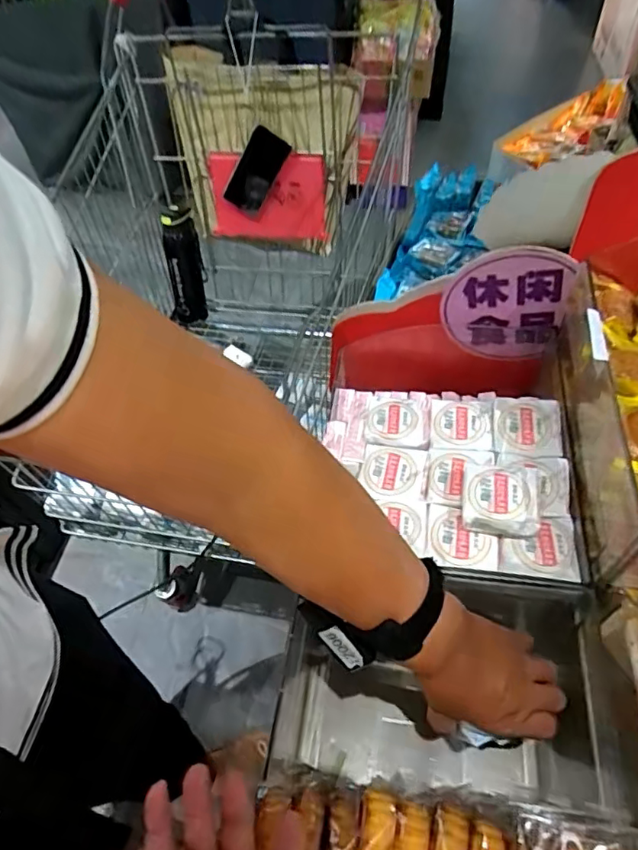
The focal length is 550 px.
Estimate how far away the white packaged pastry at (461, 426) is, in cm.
56.7
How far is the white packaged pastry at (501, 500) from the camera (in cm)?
49.2
